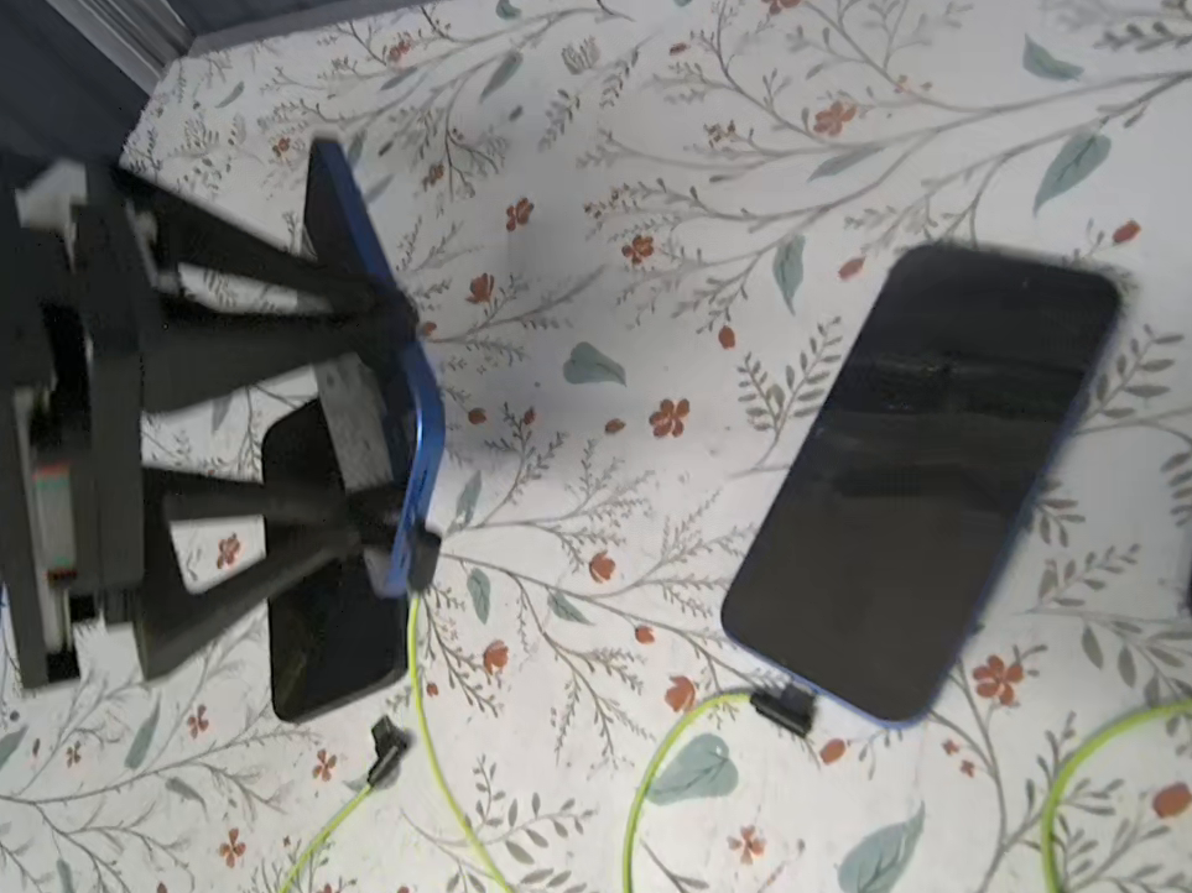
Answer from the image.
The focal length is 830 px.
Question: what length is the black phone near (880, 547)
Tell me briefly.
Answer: The span of the black phone near (880, 547) along its longest direction is 14.8 cm.

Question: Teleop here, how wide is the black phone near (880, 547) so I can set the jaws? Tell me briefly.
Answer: The black phone near (880, 547) is roughly 7.0 cm across.

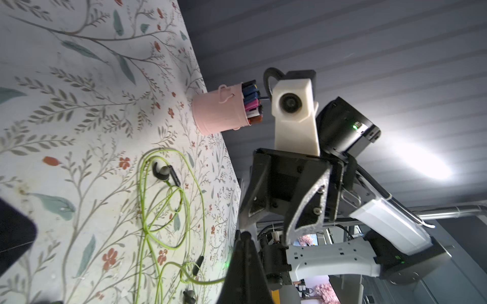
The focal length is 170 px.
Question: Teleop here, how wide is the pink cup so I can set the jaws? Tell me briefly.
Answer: The pink cup is roughly 11.4 cm across.

